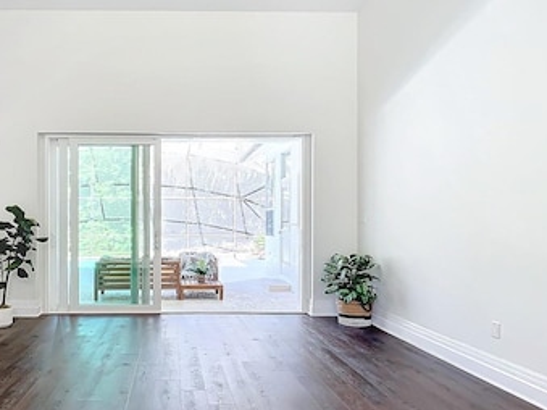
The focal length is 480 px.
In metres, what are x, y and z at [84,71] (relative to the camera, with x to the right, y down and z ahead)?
(-2.22, -1.56, 5.33)

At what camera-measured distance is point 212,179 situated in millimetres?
11787

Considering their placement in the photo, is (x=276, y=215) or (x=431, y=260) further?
(x=276, y=215)

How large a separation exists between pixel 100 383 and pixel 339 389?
158 cm

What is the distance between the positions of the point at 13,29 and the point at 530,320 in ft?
18.6

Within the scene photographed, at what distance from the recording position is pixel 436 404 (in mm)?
3066

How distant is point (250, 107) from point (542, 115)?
3.15 m

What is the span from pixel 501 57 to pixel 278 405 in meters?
2.74

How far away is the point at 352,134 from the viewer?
19.6 ft

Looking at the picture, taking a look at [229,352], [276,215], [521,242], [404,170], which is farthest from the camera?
[276,215]

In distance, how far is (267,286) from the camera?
28.2ft

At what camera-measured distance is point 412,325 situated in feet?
15.2

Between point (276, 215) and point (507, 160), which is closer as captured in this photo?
point (507, 160)

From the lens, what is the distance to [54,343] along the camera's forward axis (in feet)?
13.0

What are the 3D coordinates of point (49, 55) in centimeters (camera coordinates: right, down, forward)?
(-262, -174, 524)

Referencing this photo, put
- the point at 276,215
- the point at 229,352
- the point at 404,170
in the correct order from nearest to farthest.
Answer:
the point at 229,352
the point at 404,170
the point at 276,215

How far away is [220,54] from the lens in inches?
223

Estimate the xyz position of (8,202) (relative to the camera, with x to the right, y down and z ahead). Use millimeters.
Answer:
(-3085, -35, 5084)

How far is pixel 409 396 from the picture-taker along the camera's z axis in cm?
317

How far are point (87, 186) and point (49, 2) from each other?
6.97 feet

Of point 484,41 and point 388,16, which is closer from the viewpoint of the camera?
point 484,41

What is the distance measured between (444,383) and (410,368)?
34cm

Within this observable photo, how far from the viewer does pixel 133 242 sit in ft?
18.1
